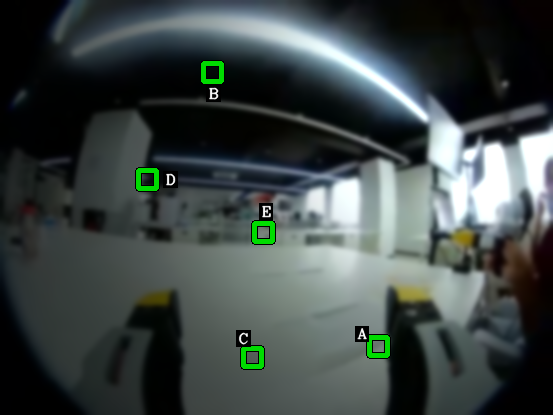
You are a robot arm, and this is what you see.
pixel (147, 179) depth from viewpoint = 4.85 m.
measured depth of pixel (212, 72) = 1.87 m.
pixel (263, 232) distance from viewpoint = 2.66 m.
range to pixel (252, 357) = 0.19 m.
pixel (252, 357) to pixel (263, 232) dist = 2.49 m.
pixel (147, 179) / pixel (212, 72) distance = 4.69 m.
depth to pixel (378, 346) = 0.19 m.
